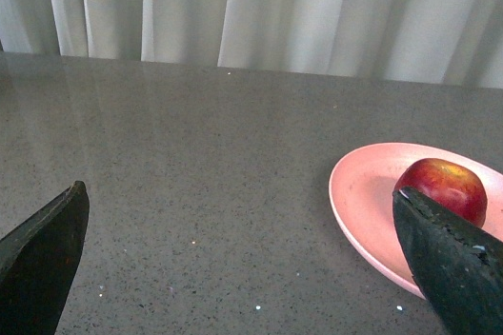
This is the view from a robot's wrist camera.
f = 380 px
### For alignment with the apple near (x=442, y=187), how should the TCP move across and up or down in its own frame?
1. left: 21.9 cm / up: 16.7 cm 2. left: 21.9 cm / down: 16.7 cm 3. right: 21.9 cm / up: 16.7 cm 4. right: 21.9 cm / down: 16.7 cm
4

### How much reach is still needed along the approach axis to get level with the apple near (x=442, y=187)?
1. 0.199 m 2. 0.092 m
1

